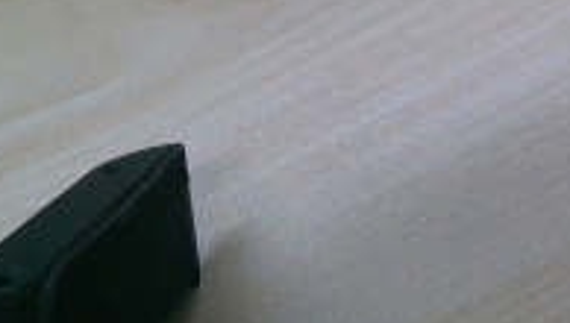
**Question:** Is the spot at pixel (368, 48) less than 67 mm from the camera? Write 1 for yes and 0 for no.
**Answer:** 0

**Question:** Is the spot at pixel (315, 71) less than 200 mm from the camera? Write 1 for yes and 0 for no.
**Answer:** 1

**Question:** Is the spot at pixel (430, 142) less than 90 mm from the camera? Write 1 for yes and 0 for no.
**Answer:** 0

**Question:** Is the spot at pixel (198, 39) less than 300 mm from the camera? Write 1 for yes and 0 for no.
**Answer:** 1

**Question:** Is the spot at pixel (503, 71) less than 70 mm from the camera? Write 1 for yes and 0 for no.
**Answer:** 0

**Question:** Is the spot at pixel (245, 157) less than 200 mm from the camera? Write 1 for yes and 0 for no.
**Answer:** 1

